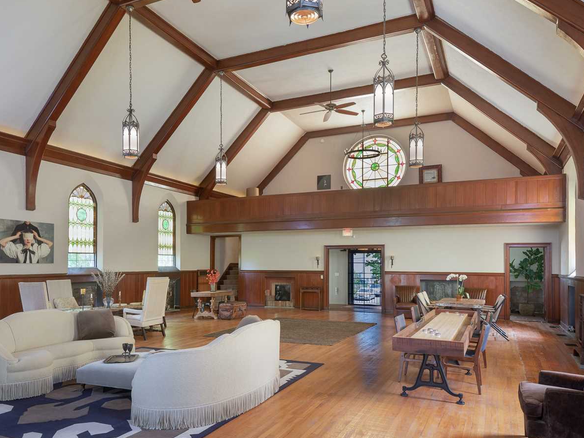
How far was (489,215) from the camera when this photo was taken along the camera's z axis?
10688 millimetres

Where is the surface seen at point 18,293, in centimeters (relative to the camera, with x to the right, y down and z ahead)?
(-546, 149, 892)

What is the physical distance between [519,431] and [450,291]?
901cm

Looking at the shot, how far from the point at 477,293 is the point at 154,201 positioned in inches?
357

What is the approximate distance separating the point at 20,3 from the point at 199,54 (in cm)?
365

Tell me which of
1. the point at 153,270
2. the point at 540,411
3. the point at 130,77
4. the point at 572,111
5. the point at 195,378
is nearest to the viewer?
the point at 540,411

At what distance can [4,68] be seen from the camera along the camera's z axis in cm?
760

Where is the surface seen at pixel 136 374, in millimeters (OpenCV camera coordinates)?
(-1399, 1398, 4032)

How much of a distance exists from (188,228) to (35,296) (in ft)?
20.6

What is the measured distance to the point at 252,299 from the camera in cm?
1469

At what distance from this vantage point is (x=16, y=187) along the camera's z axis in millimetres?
9024

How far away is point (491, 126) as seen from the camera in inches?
457

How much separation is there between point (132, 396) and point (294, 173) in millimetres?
11997

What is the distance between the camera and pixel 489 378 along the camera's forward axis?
5722 millimetres

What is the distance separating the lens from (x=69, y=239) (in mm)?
10306

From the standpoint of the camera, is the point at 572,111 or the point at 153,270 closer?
the point at 572,111

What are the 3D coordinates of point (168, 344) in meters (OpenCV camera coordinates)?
(-2.14, 2.17, 7.81)

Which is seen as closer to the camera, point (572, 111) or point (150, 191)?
point (572, 111)

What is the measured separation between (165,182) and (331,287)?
21.1ft

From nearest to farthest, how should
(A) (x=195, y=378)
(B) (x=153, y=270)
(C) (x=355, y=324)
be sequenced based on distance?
(A) (x=195, y=378) < (C) (x=355, y=324) < (B) (x=153, y=270)

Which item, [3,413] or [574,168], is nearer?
[3,413]

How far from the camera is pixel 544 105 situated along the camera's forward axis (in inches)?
287

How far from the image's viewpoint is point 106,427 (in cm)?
387
